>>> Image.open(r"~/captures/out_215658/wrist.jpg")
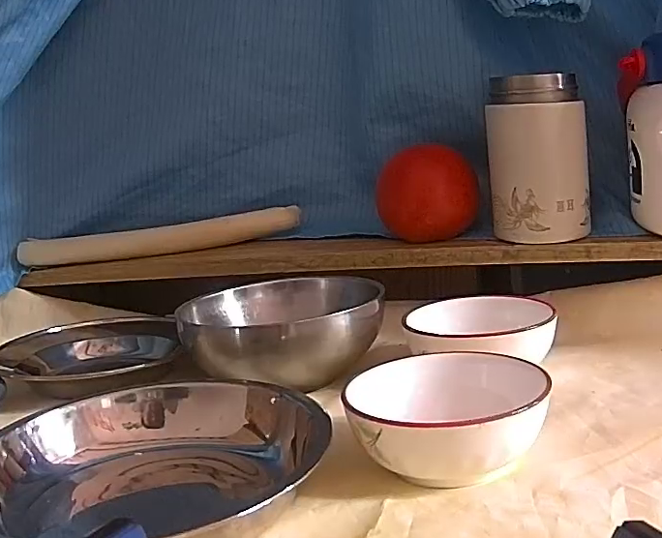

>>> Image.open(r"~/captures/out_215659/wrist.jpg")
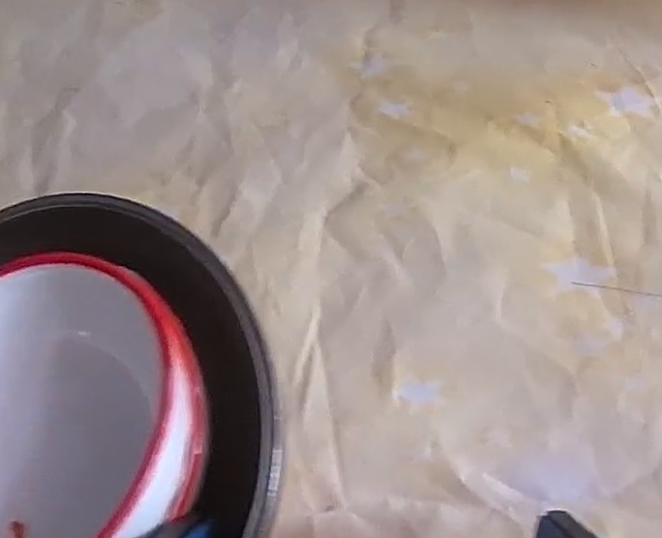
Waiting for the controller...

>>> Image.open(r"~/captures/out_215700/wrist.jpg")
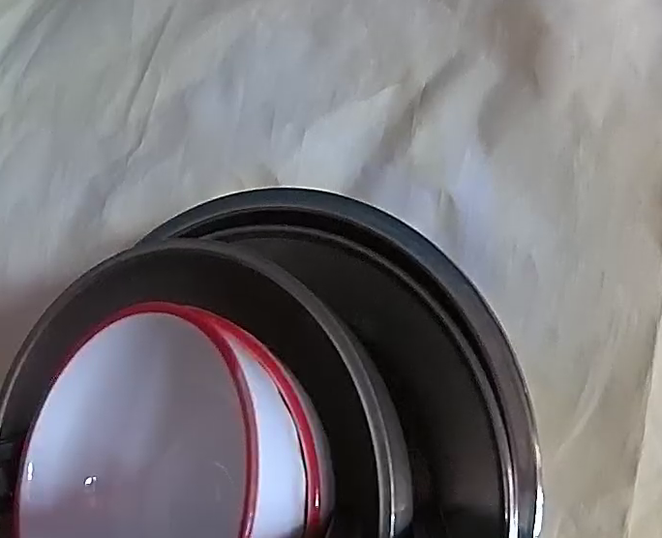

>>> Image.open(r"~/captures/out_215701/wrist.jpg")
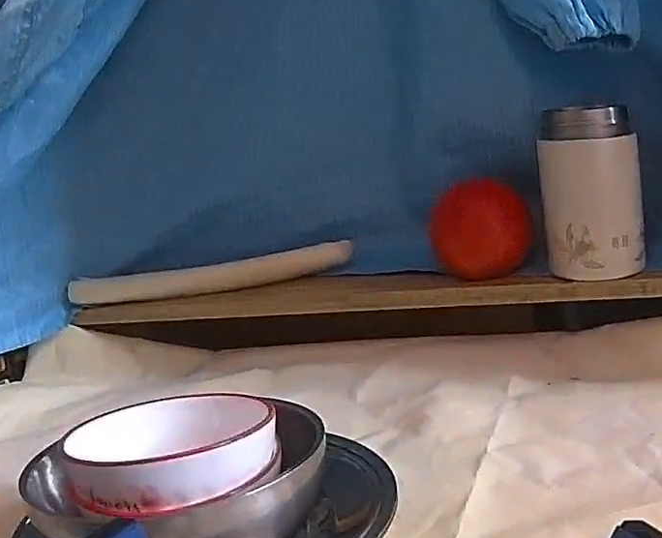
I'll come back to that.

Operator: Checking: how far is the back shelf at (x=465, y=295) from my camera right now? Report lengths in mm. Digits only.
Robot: 470
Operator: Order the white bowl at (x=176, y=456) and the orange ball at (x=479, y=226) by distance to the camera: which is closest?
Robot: white bowl
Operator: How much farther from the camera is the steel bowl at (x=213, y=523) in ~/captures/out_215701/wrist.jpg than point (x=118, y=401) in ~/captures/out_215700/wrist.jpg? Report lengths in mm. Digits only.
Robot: 71
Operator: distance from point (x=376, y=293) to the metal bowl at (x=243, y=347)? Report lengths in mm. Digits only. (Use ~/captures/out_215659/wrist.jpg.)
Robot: 64
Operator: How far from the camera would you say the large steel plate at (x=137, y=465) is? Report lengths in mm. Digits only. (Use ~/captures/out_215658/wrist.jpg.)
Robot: 307
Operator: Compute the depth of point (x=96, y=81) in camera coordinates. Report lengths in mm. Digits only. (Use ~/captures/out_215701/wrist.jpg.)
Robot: 560
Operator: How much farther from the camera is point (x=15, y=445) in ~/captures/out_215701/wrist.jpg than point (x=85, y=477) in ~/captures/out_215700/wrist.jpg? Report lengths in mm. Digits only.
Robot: 294
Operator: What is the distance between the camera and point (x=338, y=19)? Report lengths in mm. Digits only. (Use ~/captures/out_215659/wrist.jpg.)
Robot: 256
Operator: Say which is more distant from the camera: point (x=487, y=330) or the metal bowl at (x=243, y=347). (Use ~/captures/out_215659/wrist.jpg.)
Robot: point (x=487, y=330)
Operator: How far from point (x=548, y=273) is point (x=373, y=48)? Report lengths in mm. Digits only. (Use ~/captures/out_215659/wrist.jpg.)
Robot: 104
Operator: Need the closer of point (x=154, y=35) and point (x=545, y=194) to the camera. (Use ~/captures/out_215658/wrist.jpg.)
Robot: point (x=545, y=194)
